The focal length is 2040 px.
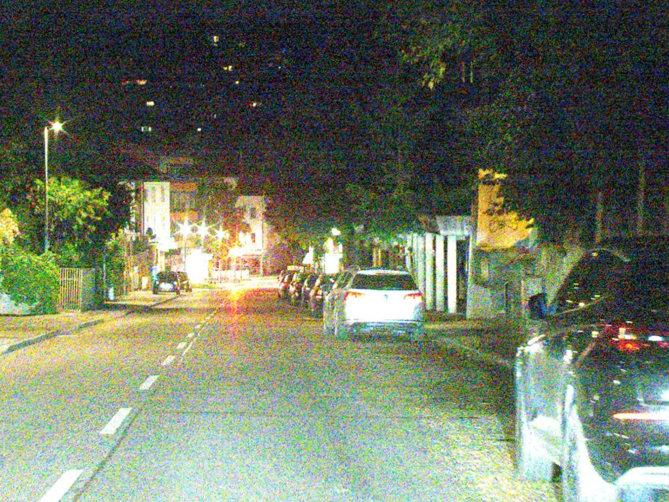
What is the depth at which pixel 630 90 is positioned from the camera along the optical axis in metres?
28.2

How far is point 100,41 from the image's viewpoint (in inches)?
2851

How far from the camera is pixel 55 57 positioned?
69.8 m

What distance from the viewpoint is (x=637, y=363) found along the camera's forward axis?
10301 millimetres

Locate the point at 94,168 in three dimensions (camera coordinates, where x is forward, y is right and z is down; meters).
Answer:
(73.47, -8.67, -2.99)

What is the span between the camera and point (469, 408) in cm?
2089

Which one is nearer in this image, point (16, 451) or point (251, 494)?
point (251, 494)

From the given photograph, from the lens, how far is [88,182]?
7265 centimetres

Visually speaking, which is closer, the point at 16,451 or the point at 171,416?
the point at 16,451

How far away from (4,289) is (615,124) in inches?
1286

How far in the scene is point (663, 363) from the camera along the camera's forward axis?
1025cm

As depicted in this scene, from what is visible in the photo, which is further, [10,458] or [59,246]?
[59,246]

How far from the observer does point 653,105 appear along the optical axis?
103 ft

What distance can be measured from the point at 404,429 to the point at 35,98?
5492cm

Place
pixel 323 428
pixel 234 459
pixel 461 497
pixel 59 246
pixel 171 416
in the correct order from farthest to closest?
pixel 59 246
pixel 171 416
pixel 323 428
pixel 234 459
pixel 461 497

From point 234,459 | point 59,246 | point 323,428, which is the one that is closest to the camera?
point 234,459

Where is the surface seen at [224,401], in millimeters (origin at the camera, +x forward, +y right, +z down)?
(21111, -1143, 1555)

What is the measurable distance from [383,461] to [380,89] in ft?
187

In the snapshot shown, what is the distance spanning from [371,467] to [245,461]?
93cm

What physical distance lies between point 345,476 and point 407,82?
50758 mm

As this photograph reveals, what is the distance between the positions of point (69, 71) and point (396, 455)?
56.4 m

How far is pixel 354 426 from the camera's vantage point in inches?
719

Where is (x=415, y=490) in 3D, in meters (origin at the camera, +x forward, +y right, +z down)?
(13.17, 0.53, 1.54)
